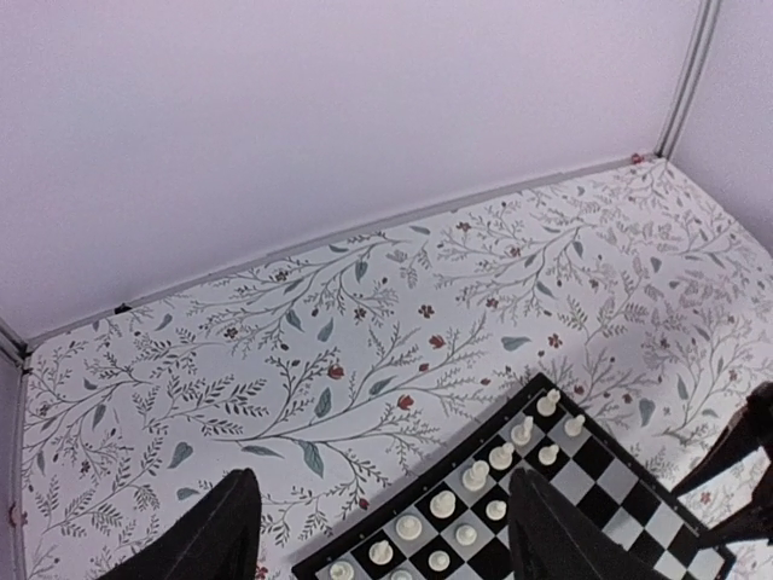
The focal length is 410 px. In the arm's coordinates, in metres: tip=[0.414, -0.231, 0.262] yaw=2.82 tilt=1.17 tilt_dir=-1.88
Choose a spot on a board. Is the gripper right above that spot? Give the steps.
Board: at (594, 471)
Going straight down, the gripper lands at: (388, 555)
Gap right in the image ≈ 0.179 m
Gap up in the image ≈ 0.055 m
Image right, in the arm's axes = (cos(yaw), sin(yaw)) = (cos(2.82), sin(2.82)) = (-0.949, 0.316)
Image up, in the arm's axes = (-sin(yaw), cos(yaw)) = (-0.316, -0.949)
Move = gap right × image right + gap up × image up = 0.179 × (-0.949, 0.316) + 0.055 × (-0.316, -0.949) = (-0.187, 0.004) m
New position = tip + move = (0.414, -0.231) + (-0.187, 0.004) = (0.227, -0.227) m
Length of the move = √((-0.187)² + 0.004²) = 0.187 m
Lined up (within 0.02 m)? 0.187 ≥ 0.02, so no
